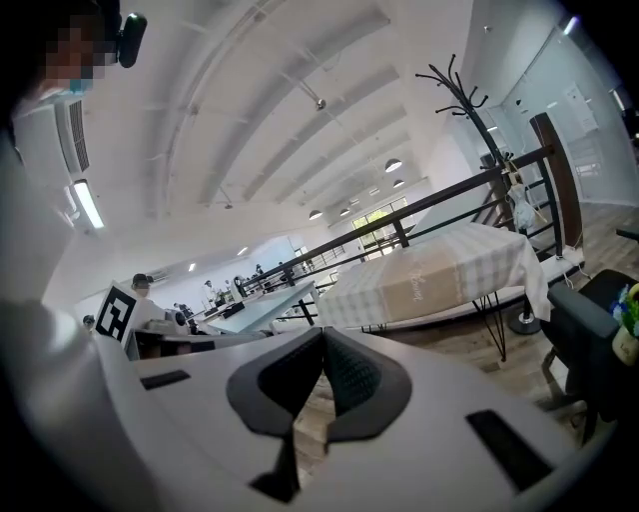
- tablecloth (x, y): x=439, y=277
